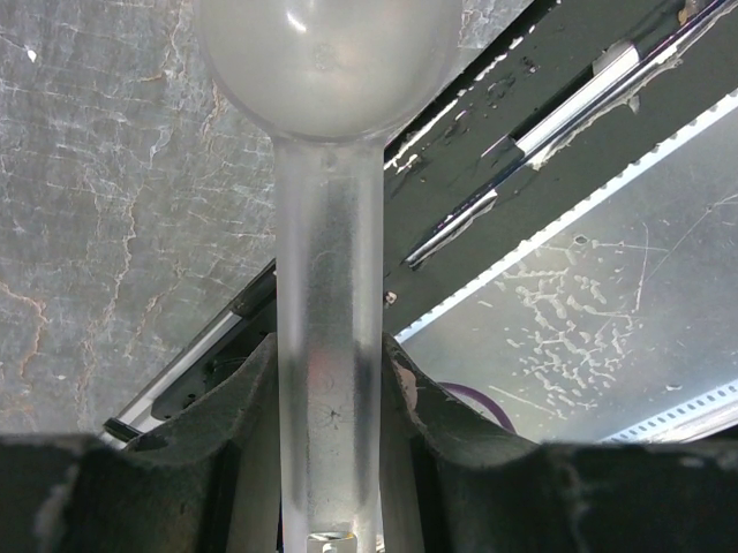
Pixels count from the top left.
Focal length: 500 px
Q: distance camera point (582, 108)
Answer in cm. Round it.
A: 27
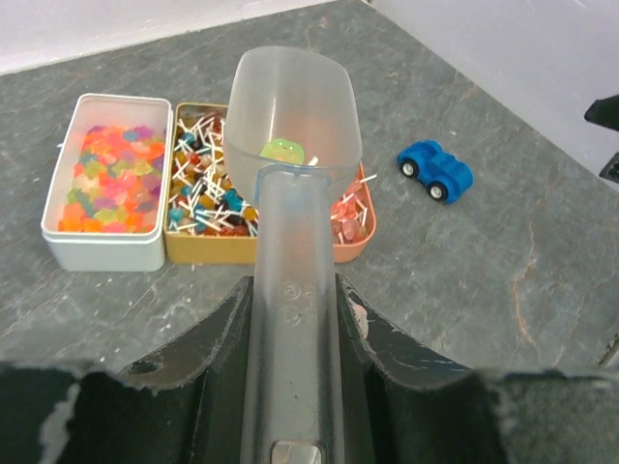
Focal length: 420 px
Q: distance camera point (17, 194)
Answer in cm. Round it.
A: 43
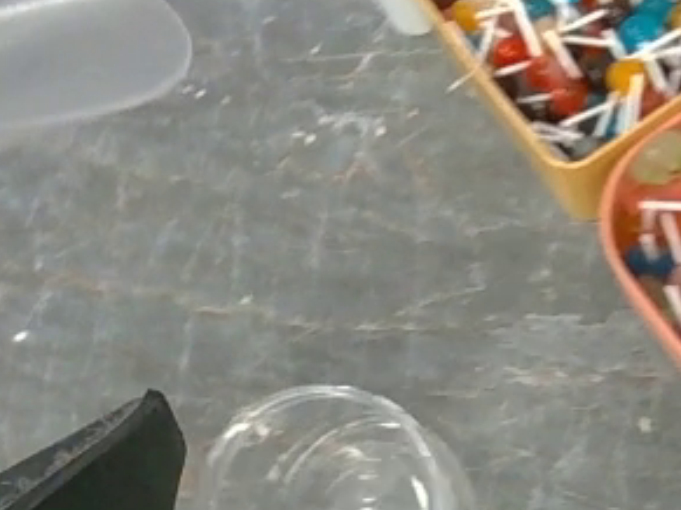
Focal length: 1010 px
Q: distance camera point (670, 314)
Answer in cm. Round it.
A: 33
